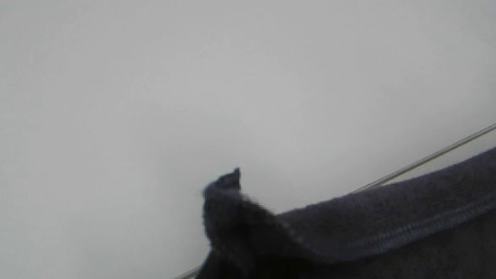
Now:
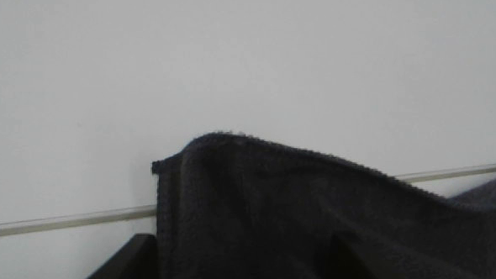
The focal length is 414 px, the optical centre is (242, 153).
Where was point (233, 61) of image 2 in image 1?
[121, 172]
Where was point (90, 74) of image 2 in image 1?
[13, 222]
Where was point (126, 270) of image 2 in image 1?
on the gripper
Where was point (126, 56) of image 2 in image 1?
[38, 197]
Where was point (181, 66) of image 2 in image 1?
[81, 191]
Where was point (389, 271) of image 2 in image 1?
on the gripper
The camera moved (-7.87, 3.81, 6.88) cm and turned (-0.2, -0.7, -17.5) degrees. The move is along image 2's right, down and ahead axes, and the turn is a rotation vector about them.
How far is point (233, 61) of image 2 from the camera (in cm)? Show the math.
Same point in image 1: (121, 172)
Lens distortion: small
Corrected for the turn = (121, 172) rotated by (0.2, 0.7, 17.5) degrees = (127, 134)
Disparity in x = 127 − 233 = -106 px
Pixels from centre = 127 − 242 = -115 px
Depth = (focal length × move right − pixels from centre × move ahead) / disparity = (414 × (-7.87) − (-115) × 6.88) / (-106) = (-3258.18 − (-791.2)) / (-106) = -2466.98 / (-106) = 23.3 cm
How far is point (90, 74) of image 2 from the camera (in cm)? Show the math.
Same point in image 1: (13, 222)
Lens distortion: small
Corrected for the turn = (13, 222) rotated by (0.2, 0.7, 17.5) degrees = (10, 149)
Disparity in x = 10 − 90 = -80 px
Pixels from centre = 10 − 242 = -232 px
Depth = (focal length × move right − pixels from centre × move ahead) / disparity = (414 × (-7.87) − (-232) × 6.88) / (-80) = (-3258.18 − (-1596.16)) / (-80) = -1662.02 / (-80) = 20.8 cm
